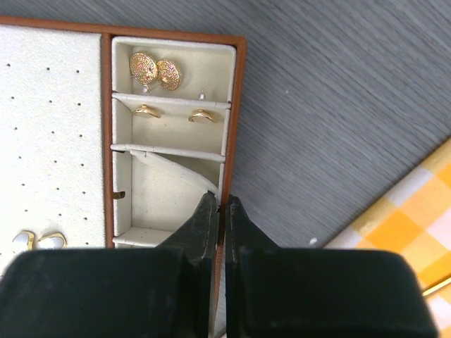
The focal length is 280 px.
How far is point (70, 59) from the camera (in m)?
0.125
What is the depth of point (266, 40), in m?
0.140
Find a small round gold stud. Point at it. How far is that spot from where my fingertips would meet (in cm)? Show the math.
Where the fingertips would meet: at (221, 202), depth ≈ 14.9 cm
Small round gold stud: at (202, 116), depth ≈ 13.4 cm
Forward = object depth - fingertip depth = 13.4 - 14.9 = -1.5 cm
Right of the fingertips ≈ -0.9 cm
Down from the fingertips ≈ -4.3 cm
Straight-line distance = √(forward² + right² + down²) = √((-1.5)² + (-0.9)² + (-4.3)²) = 4.6 cm
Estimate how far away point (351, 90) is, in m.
0.146
